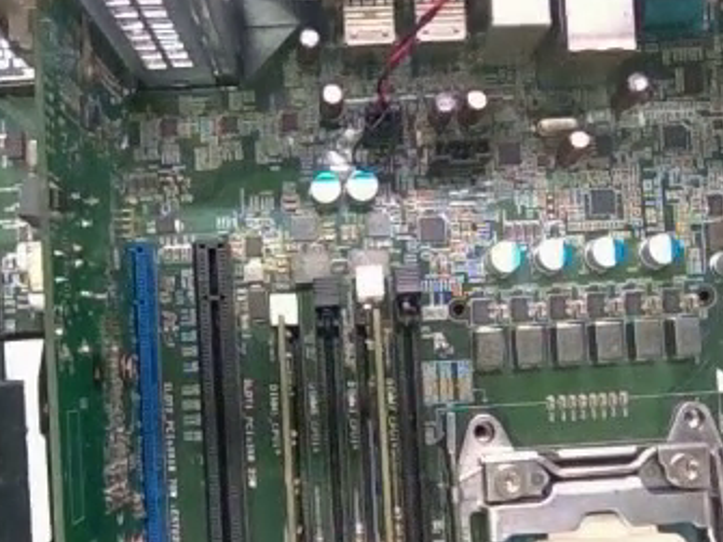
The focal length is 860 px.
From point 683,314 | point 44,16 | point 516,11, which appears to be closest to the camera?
point 44,16

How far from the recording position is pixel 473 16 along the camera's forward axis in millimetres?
218

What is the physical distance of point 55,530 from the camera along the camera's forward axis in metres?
0.148

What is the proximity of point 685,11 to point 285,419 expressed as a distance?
0.492ft

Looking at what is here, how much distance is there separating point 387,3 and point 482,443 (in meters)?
0.114

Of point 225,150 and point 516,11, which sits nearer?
point 516,11

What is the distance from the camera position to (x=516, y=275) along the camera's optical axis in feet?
0.742

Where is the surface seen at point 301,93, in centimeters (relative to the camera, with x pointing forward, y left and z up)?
(23.0, 1.6, 4.7)

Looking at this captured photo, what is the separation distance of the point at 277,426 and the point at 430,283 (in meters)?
0.055

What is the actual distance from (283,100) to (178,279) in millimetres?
55

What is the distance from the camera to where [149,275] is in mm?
219

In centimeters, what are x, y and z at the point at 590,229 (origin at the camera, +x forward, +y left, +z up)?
(22.8, -6.1, 1.1)

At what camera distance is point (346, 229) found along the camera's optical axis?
226 millimetres

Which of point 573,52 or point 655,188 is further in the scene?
point 655,188

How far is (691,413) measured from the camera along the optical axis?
0.225 m

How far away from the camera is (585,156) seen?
23.1cm

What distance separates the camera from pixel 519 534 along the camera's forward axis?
0.216 m

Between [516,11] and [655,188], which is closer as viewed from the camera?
[516,11]

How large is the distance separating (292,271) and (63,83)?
0.255ft

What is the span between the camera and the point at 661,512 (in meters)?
0.215

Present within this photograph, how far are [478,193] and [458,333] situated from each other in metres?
0.038

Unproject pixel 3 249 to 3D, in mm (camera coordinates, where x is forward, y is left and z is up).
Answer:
(223, 94, 6)

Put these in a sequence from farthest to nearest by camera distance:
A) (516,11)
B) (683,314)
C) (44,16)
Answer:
(683,314), (516,11), (44,16)
